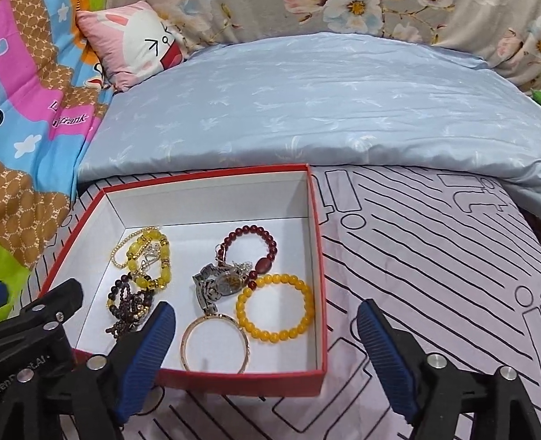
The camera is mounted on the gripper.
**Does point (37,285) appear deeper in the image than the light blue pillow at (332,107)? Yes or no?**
No.

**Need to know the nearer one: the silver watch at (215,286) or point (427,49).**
The silver watch at (215,286) is the nearer one.

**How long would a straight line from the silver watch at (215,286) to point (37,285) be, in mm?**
~253 millimetres

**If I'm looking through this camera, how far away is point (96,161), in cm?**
38.7 centimetres from the camera.

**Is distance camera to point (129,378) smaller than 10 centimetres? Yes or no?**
Yes.

